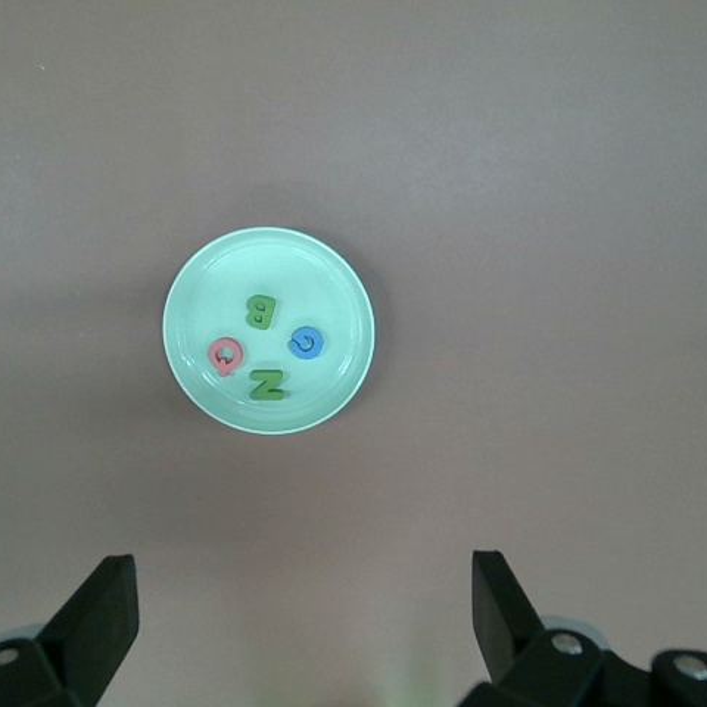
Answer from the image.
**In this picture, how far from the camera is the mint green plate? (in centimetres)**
About 54.6 cm.

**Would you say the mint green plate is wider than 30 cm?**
No.

